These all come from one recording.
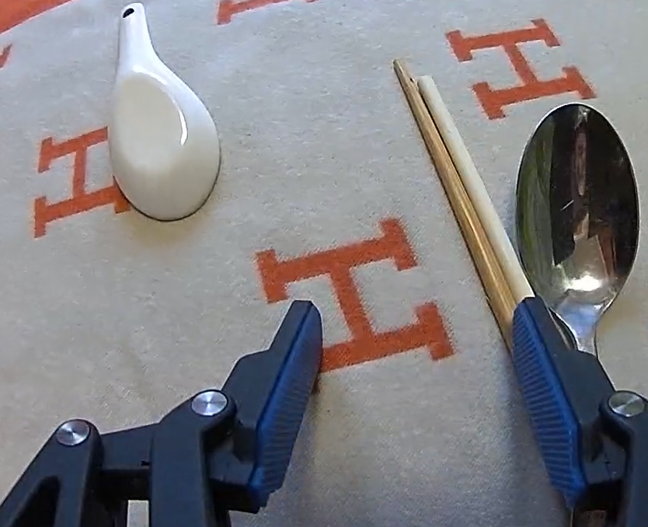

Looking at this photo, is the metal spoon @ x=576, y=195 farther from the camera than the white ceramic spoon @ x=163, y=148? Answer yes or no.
No.
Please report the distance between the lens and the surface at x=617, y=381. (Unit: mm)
118 millimetres.
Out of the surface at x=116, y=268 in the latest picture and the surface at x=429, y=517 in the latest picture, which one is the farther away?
The surface at x=116, y=268 in the latest picture.
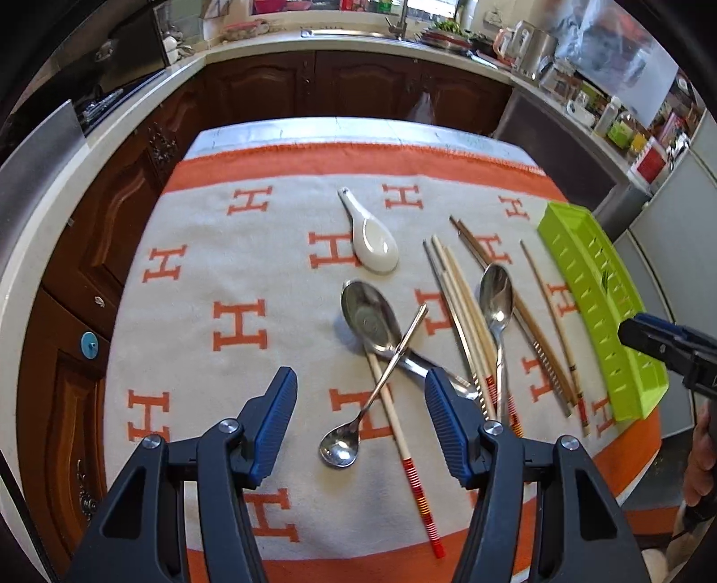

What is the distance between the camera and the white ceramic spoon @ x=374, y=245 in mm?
245 millimetres.
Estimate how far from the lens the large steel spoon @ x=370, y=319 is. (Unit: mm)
207 millimetres.
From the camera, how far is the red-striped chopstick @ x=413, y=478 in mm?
165 millimetres.
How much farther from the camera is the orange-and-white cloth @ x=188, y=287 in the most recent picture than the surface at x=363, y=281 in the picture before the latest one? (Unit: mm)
78 millimetres.
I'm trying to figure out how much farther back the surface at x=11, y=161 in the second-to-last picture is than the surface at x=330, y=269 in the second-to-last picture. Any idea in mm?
32 millimetres.
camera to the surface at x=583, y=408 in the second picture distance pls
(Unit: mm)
197 millimetres.
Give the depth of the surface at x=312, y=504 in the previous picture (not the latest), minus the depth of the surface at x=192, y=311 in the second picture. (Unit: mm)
-86 millimetres.
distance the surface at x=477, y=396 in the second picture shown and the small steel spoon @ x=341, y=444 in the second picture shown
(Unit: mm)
114 millimetres.
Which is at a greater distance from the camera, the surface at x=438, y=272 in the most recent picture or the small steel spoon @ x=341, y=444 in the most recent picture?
The surface at x=438, y=272 in the most recent picture.
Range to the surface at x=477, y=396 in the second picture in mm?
199 millimetres.
